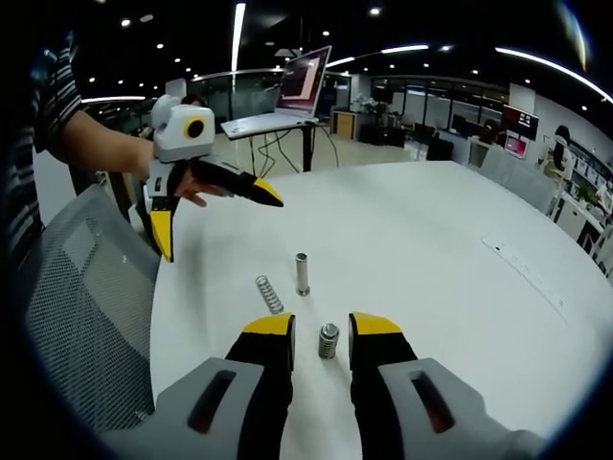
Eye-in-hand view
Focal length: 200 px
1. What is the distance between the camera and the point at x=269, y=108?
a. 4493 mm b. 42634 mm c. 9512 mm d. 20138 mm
a. 4493 mm
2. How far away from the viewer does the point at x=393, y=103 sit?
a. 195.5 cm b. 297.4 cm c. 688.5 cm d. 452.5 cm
d. 452.5 cm
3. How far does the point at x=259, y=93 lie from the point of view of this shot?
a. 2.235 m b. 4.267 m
b. 4.267 m
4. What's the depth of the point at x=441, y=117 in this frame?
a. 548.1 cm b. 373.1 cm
b. 373.1 cm
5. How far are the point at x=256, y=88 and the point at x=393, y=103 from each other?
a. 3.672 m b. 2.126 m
a. 3.672 m
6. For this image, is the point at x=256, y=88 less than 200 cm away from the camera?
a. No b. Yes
a. No
